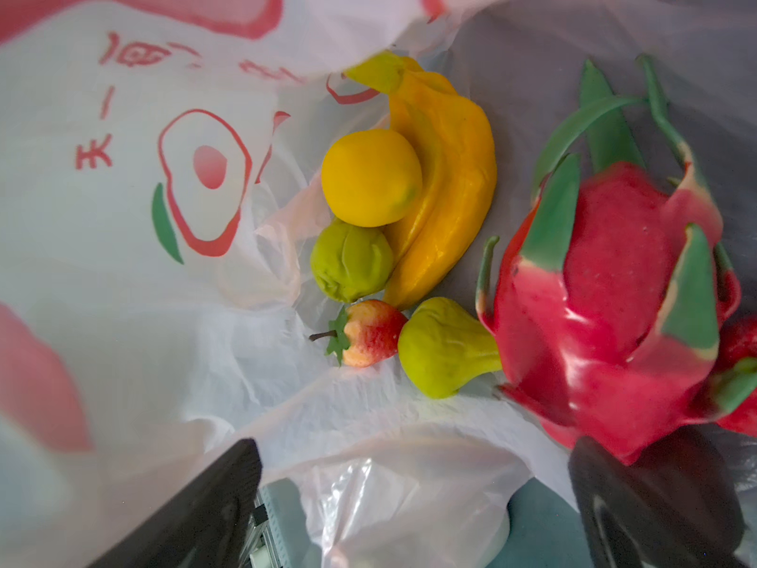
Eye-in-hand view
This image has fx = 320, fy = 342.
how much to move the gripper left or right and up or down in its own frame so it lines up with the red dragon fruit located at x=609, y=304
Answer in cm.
Right 7.1 cm / up 2.9 cm.
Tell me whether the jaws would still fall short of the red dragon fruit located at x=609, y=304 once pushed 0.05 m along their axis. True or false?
False.
